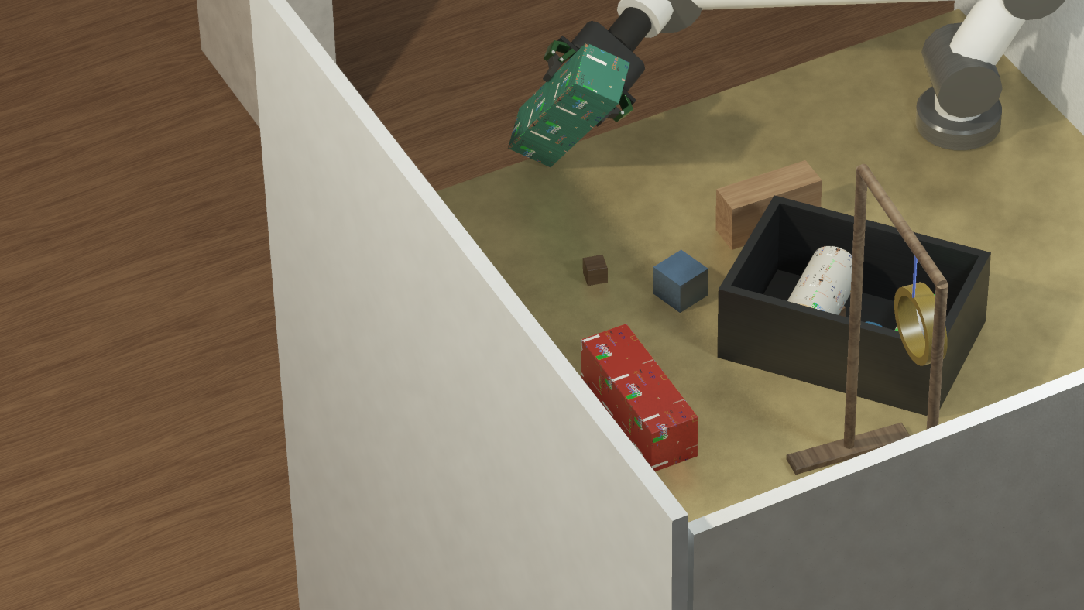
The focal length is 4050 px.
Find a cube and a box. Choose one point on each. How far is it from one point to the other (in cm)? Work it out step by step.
Cube: pixel (595, 270), depth ≈ 536.5 cm
Box: pixel (569, 104), depth ≈ 539.9 cm
Offset in the image plane ≈ 22.4 cm
Depth offset = 539.9 - 536.5 = 3.4 cm
Total distance = sqrt(offset in the image plane^2 + depth offset^2) = sqrt(22.4^2 + 3.4^2) = 22.7 cm
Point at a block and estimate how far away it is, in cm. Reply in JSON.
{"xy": [756, 197], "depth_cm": 540.0}
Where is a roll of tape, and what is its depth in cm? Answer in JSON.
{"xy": [910, 323], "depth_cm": 484.1}
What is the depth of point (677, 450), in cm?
511.3
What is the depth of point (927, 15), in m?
7.303
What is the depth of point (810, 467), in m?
5.110
